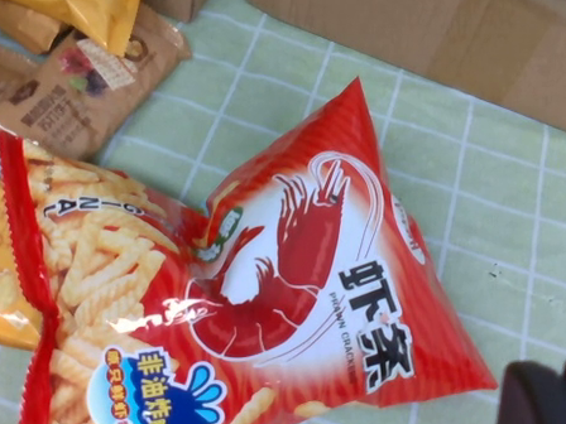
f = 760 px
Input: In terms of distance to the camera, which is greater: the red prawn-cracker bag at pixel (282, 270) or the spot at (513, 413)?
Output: red prawn-cracker bag at pixel (282, 270)
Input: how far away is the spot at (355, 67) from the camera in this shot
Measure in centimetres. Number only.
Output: 50.4
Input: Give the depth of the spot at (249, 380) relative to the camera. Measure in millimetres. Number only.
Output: 305
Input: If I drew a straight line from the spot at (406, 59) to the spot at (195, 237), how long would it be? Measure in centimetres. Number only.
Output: 21.6
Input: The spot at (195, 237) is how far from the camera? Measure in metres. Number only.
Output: 0.362
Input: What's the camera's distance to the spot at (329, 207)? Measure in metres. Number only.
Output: 0.339
